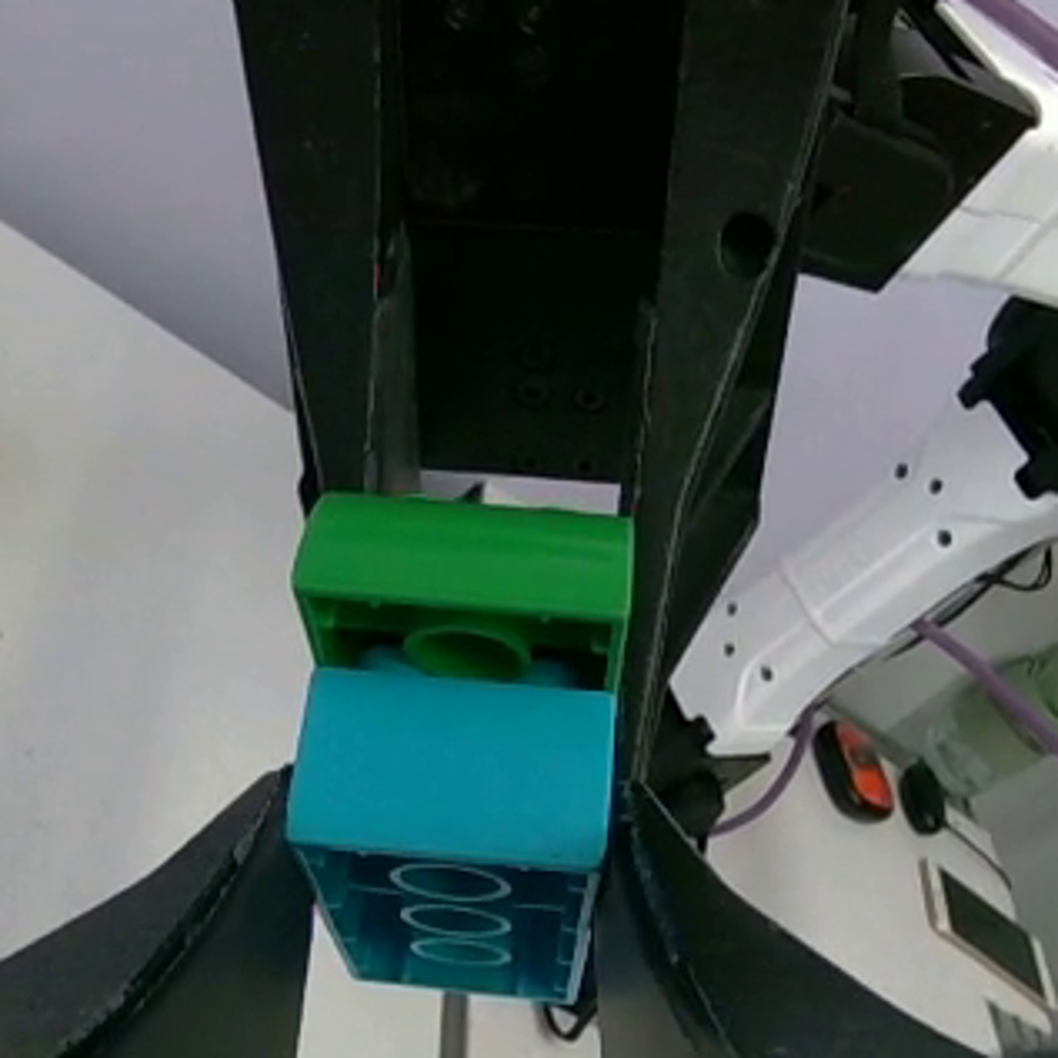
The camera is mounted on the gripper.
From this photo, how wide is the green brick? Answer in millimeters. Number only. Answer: 18
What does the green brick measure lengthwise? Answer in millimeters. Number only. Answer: 31
